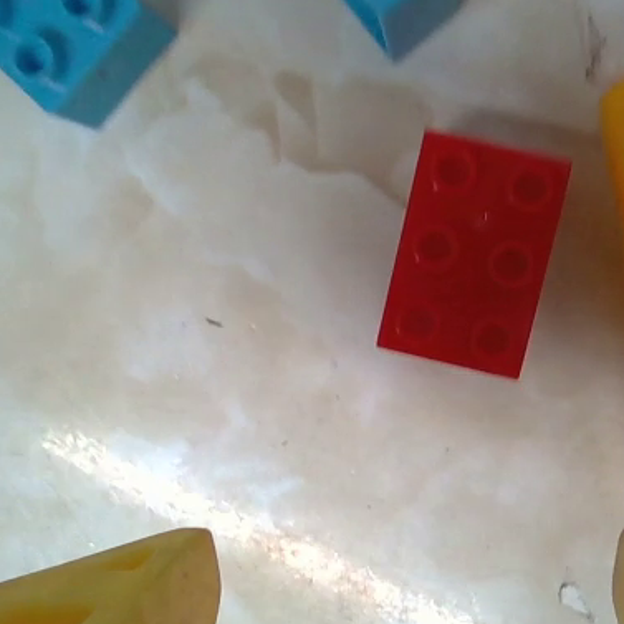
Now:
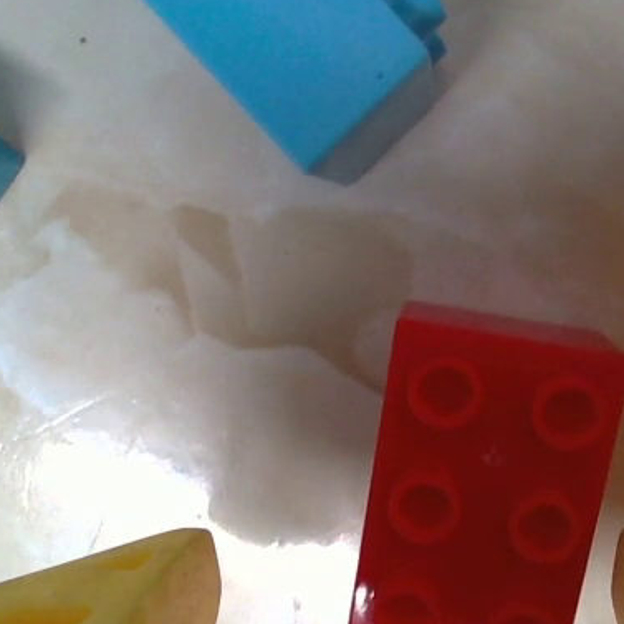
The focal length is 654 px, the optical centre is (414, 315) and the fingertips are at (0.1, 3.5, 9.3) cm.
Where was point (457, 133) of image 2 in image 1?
[468, 33]
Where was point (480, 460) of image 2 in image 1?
[473, 224]
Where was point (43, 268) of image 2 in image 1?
[181, 110]
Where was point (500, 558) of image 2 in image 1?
[481, 286]
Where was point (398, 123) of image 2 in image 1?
[433, 10]
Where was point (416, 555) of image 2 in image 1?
[427, 281]
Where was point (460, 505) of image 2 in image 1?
[458, 248]
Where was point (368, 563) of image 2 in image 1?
[396, 287]
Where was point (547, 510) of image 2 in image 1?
[512, 253]
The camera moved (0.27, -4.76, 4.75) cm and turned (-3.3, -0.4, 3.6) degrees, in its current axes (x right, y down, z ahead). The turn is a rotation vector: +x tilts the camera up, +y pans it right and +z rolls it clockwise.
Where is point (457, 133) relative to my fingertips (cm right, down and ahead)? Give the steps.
In image 1: (468, 33)
Lens distortion: small
With the camera's turn undone = (468, 33) rotated by (3.3, 0.4, -3.6) degrees = (455, -16)
Shift in y = -16 - 133 = -149 px
Pixels from centre = -16 - 315 = -331 px
Depth = (focal length * move down - pixels from centre * move ahead) / shift = (654 * (-4.76) - (-331) * 4.75) / (-149) = (-3113.04 - (-1572.25)) / (-149) = -1540.79 / (-149) = 10.3 cm
Right of the camera = (x - centre x) * depth / focal length = (457 - 414) * 10.3 / 654 = 0.7 cm
Down from the camera = (y - centre y) * depth / focal length = (133 - 315) * 10.3 / 654 = -2.9 cm
Offset = (right, down, depth) - fingertips = (0.7, -2.9, 10.3) - (0.1, 3.5, 9.3) = (0.6, -6.4, 1.0) cm
Between the fingers? no
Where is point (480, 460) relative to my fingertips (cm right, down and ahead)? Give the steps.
In image 1: (473, 224)
Lens distortion: small
With the camera's turn undone = (473, 224) rotated by (3.3, 0.4, -3.6) degrees = (471, 181)
Shift in y = 181 - 460 = -279 px
Pixels from centre = 181 - 315 = -134 px
Depth = (focal length * move down - pixels from centre * move ahead) / shift = (654 * (-4.76) - (-134) * 4.75) / (-279) = (-3113.04 - (-636.5)) / (-279) = -2476.54 / (-279) = 8.9 cm
Right of the camera = (x - centre x) * depth / focal length = (480 - 414) * 8.9 / 654 = 0.9 cm
Down from the camera = (y - centre y) * depth / focal length = (460 - 315) * 8.9 / 654 = 2.0 cm
Offset = (right, down, depth) - fingertips = (0.9, 2.0, 8.9) - (0.1, 3.5, 9.3) = (0.8, -1.5, -0.4) cm
Between the fingers? maybe
